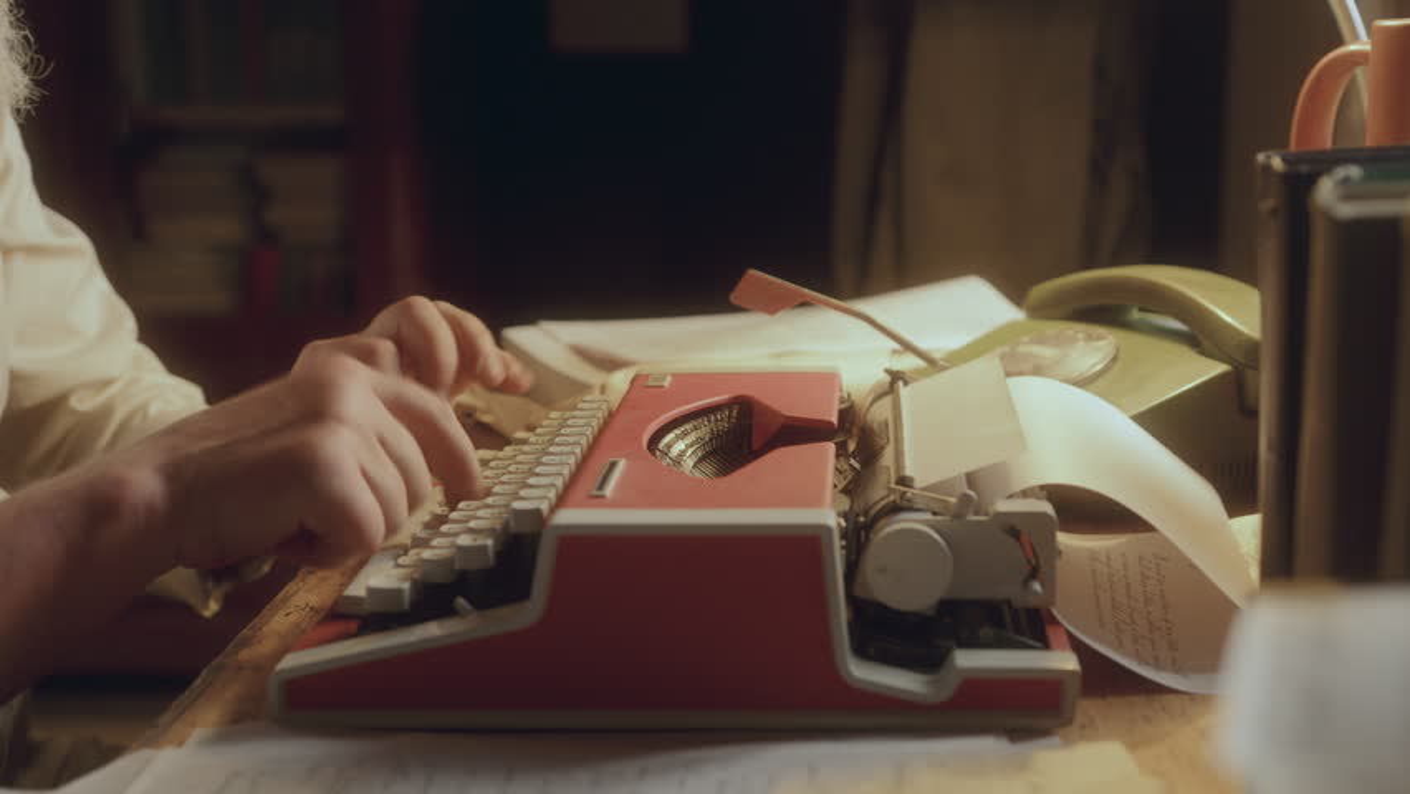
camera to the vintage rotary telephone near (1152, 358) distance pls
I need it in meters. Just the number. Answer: 1.269
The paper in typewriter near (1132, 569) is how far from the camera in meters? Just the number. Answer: 1.029
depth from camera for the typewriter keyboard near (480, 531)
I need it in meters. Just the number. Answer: 0.926
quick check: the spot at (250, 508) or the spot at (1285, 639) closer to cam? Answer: spot at (1285, 639)
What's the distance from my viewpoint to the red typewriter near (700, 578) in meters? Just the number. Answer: 0.873
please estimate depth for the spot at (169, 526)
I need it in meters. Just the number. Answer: 0.962
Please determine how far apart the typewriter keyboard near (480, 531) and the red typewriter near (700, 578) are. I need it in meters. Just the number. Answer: 0.105
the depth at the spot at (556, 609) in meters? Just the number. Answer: 0.878
